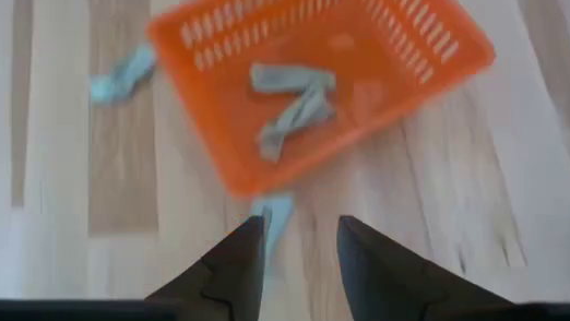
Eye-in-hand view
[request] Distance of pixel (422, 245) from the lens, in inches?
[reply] About 8.4 in.
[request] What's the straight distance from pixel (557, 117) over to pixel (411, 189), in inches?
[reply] 4.2 in or so.
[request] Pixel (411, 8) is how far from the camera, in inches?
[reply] Roughly 8.4 in.
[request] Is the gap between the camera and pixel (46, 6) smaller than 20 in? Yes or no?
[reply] yes
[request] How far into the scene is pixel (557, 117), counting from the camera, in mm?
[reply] The camera is 234 mm from pixel (557, 117).
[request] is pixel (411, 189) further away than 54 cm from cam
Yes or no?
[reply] no
